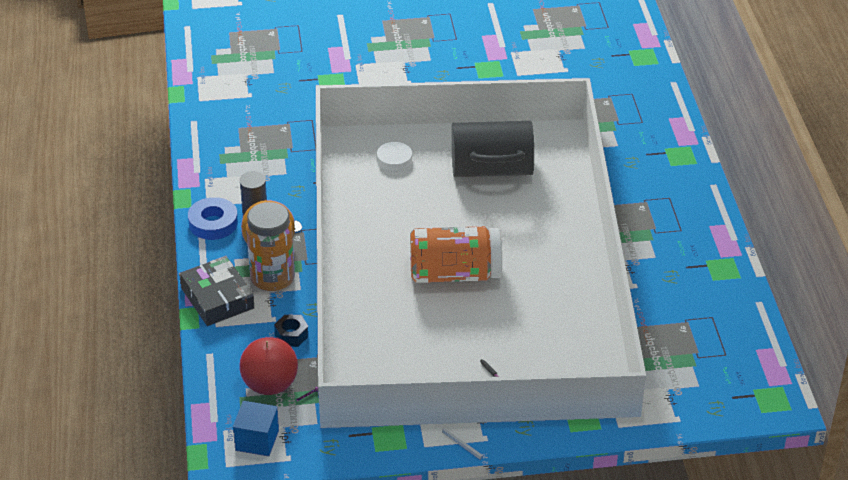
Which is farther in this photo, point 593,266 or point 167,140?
point 167,140

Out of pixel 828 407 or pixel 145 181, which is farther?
pixel 145 181

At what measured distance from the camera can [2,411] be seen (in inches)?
123.52

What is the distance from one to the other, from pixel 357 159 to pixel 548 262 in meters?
0.344

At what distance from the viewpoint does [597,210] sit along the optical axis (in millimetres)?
2579

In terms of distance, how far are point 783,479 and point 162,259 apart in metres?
1.382

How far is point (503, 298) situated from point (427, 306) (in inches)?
4.03

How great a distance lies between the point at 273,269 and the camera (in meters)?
2.425

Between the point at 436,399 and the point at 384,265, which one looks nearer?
the point at 436,399

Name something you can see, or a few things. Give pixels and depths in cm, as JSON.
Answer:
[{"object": "jar", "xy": [270, 246], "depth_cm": 239.8}, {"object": "mug", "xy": [492, 148], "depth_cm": 257.9}]

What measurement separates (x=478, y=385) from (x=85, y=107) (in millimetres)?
1759

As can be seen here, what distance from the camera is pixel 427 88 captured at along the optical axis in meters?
2.678

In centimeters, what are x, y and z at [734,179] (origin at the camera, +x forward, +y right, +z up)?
(259.4, 43.9, 8.5)

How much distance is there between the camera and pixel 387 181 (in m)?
2.624

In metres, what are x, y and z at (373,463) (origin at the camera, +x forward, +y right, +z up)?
(2.235, -0.061, -0.272)

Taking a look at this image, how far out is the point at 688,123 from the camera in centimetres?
272.9

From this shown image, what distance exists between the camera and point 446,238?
2427 millimetres

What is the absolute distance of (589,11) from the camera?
2.942 m
